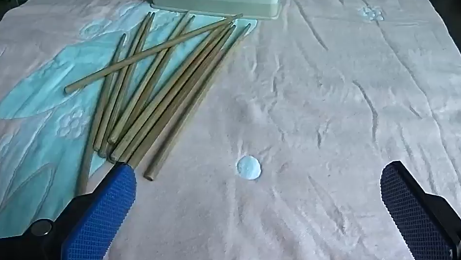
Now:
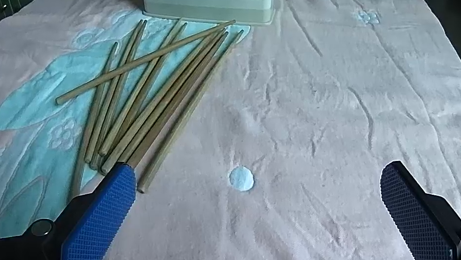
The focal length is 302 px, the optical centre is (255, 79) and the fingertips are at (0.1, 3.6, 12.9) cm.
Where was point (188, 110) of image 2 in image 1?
[196, 101]
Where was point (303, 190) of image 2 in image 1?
[309, 180]
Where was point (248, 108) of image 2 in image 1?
[255, 99]
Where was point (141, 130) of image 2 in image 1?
[150, 120]
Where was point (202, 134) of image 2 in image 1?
[210, 124]
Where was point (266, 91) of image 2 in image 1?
[273, 83]
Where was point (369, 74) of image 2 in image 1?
[374, 69]
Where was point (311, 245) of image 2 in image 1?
[317, 233]
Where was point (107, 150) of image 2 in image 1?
[116, 138]
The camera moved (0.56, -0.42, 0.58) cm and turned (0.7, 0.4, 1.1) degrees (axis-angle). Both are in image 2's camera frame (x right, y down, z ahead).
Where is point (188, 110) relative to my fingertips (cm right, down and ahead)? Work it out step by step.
Match in image 1: (196, 101)
Lens distortion: small
Without the rotation = (196, 101) rotated by (-0.7, -0.4, -1.1) degrees = (194, 106)
Parallax in x = 194 − 188 = 6 px, too small to triangulate
Depth by eye ≈ 26.7 cm
Right of the camera = (x − centre x) × depth / focal length = (188 − 255) × 26.7 / 302 = -5.9 cm
Down from the camera = (y − centre y) × depth / focal length = (110 − 79) × 26.7 / 302 = 2.7 cm
Offset = (right, down, depth) − fingertips = (-5.9, 2.7, 26.7) − (0.1, 3.6, 12.9) = (-6.0, -0.9, 13.8) cm
Is that point where the fingertips would close? no
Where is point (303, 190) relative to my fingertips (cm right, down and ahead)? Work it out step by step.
Match in image 1: (309, 180)
Lens distortion: small
Without the rotation = (309, 180) rotated by (-0.7, -0.4, -1.1) degrees = (309, 183)
Parallax in y = 183 − 190 = -7 px, too small to triangulate
Depth by eye ≈ 21.5 cm
Right of the camera ≈ 3.6 cm
Down from the camera ≈ 8.4 cm
Offset = (right, down, depth) − fingertips = (3.6, 8.4, 21.5) − (0.1, 3.6, 12.9) = (3.5, 4.8, 8.6) cm
Is that point where the fingertips would close? no
